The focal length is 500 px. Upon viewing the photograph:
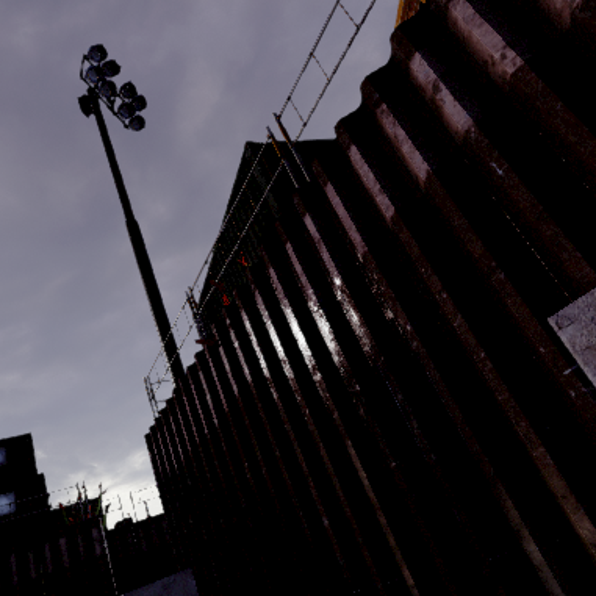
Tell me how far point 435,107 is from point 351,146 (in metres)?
0.96

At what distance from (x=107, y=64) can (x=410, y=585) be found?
53.5ft

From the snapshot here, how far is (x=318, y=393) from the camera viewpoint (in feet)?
19.7

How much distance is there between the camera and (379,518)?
5136 millimetres

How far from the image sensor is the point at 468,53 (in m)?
3.97

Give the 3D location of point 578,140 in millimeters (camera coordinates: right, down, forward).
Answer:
(1753, -1003, 3262)

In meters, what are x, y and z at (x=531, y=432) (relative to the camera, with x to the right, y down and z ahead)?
(1.65, 0.95, 3.73)

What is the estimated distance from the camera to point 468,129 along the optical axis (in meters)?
3.88

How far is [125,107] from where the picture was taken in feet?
52.8

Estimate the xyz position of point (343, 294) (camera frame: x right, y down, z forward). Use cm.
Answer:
(46, -4, 525)

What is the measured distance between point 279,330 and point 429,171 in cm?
295

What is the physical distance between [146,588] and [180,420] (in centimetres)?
532

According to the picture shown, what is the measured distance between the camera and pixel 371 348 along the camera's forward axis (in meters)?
4.98

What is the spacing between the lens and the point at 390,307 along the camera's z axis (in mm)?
4790

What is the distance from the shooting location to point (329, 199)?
5.45 metres

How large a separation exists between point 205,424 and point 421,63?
6502 mm

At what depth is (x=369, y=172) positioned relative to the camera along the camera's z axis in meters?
4.76

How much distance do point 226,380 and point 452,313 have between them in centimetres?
459
